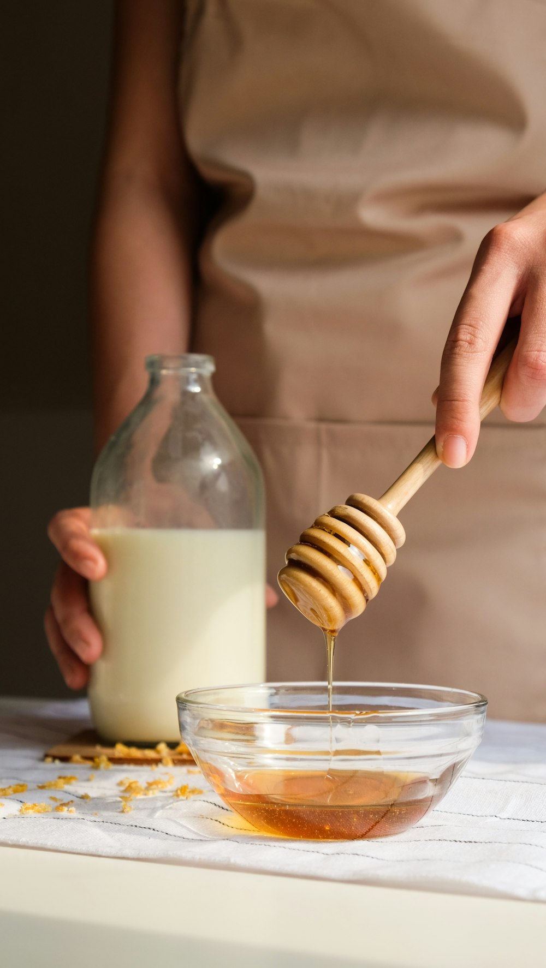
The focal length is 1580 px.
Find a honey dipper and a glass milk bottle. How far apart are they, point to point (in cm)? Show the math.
Honey dipper: pixel (362, 536), depth ≈ 64.4 cm
Glass milk bottle: pixel (176, 554), depth ≈ 81.4 cm
Difference across the image ≈ 8.8 cm
Depth difference = 81.4 - 64.4 = 17.0 cm
Total distance = sqrt(difference across the image^2 + depth difference^2) = sqrt(8.8^2 + 17.0^2) = 19.1 cm
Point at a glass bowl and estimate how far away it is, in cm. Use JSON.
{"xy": [330, 752], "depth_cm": 60.9}
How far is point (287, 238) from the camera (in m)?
0.996
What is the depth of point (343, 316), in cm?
97.9
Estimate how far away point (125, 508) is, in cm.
83.1
